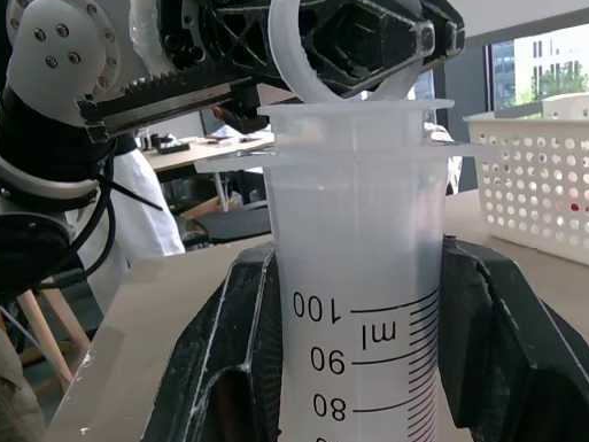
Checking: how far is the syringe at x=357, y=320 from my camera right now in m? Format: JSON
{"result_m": 0.081}

